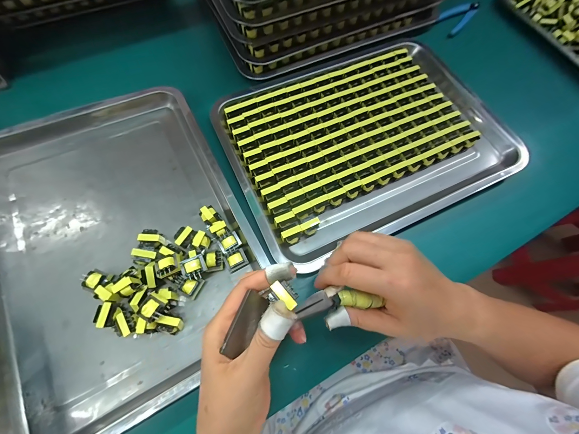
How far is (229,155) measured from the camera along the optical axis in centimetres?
33.8

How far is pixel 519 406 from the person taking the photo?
0.21 metres

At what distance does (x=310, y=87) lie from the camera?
387mm

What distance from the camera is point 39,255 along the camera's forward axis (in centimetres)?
29.5

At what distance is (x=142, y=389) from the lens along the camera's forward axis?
0.825 feet

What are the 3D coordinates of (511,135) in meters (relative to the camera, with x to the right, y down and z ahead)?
(0.324, -0.119, 0.362)

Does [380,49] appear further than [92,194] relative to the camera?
Yes

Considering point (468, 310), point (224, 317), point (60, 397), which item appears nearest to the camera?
point (224, 317)

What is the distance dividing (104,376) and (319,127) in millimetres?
386

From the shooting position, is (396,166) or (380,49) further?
(380,49)

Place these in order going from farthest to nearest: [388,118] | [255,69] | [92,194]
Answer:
[255,69] → [388,118] → [92,194]

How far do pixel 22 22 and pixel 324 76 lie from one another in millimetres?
527

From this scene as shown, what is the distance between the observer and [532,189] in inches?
19.83

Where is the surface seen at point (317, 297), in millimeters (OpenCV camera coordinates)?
(23, 66, 206)

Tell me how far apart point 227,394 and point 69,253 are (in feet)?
0.89

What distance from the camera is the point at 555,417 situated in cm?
19.6

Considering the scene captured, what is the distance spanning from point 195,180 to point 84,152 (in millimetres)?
168

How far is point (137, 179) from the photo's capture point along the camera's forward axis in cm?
34.3

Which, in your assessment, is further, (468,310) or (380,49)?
(380,49)

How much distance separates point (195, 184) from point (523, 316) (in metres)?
0.40

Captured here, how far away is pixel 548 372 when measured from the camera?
26.0 cm

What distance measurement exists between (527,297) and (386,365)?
1157mm

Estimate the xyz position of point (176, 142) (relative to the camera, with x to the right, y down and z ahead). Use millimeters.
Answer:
(-163, -108, 359)
